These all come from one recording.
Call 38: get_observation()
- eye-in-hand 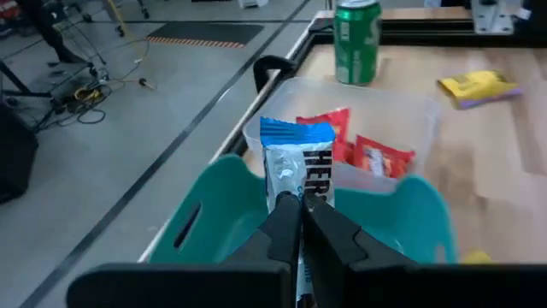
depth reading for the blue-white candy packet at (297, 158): 0.11 meters.
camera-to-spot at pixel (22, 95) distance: 2.44 meters.
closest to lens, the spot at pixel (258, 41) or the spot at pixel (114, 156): The spot at pixel (114, 156).
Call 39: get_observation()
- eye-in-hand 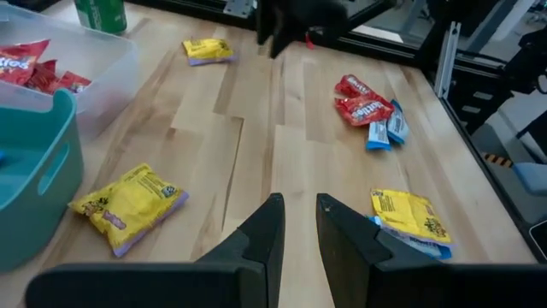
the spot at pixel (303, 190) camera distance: 0.32 meters.
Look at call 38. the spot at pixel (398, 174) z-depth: 0.29 meters.
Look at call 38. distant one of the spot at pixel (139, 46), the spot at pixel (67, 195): The spot at pixel (139, 46).
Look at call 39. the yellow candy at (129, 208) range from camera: 0.24 meters.
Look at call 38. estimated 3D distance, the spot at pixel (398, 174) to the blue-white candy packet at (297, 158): 0.22 meters.
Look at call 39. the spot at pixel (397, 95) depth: 0.51 meters.
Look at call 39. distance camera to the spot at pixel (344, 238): 0.07 meters.
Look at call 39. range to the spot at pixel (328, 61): 0.55 meters.
